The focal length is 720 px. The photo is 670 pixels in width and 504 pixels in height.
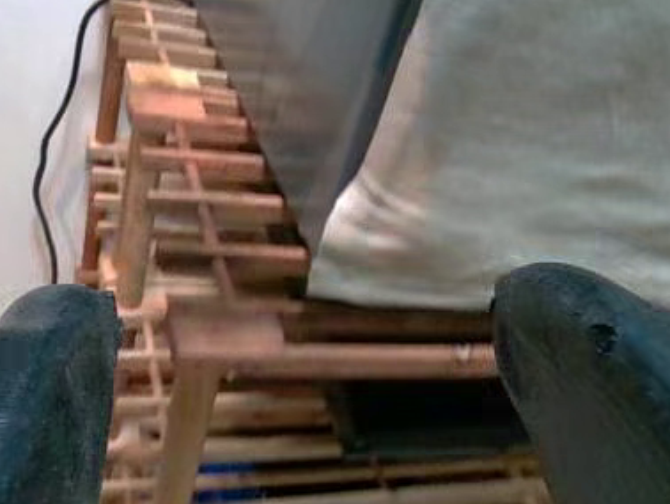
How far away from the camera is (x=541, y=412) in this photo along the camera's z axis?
0.310 ft

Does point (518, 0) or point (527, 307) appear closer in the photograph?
point (527, 307)

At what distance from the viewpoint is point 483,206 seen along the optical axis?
1.082 ft

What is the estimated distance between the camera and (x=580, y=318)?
81 mm

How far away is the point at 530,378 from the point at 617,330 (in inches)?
0.88

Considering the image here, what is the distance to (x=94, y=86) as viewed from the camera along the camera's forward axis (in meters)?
0.732

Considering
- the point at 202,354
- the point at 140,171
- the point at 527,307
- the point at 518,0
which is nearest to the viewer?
the point at 527,307

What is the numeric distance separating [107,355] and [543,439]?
0.058m

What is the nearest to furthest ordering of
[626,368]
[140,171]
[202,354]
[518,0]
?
[626,368] → [518,0] → [202,354] → [140,171]

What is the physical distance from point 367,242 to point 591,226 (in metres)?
0.113

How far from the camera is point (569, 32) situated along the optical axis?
28.6 cm

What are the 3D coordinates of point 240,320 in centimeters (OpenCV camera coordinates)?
(-4.6, 3.3, 33.9)

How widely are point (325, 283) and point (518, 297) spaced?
0.244 meters

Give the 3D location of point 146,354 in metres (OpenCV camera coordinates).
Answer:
(-0.155, 0.083, 0.567)

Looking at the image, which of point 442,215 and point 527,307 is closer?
point 527,307

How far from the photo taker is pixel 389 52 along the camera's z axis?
301 millimetres

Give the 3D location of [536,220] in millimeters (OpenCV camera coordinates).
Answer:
(93, -15, 344)

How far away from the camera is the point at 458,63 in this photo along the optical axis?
0.940ft

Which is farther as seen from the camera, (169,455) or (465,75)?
(169,455)

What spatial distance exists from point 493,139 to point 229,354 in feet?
0.487

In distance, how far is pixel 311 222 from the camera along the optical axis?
379 millimetres

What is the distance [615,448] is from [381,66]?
9.89 inches

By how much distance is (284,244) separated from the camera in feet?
1.408
